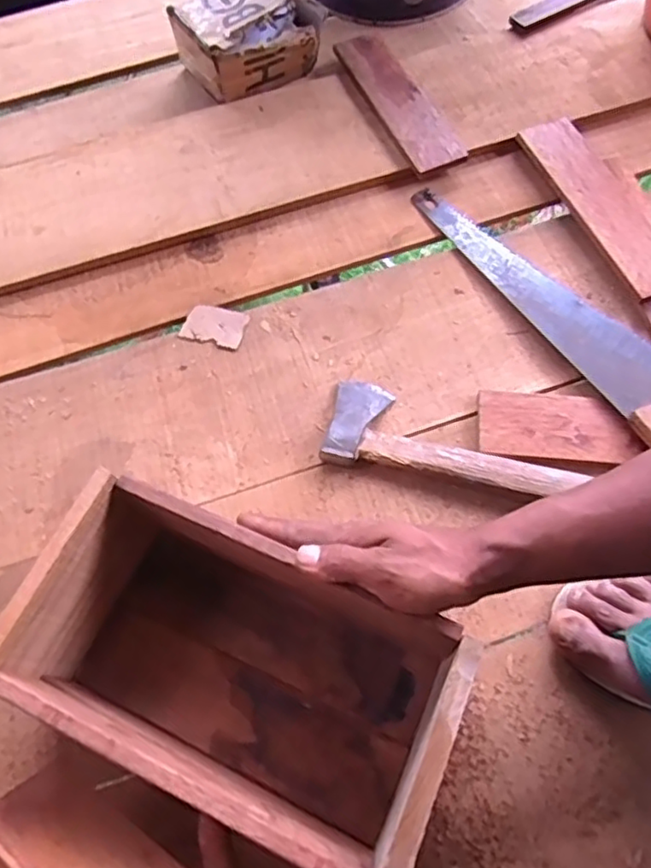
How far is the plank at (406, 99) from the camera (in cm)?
81.3
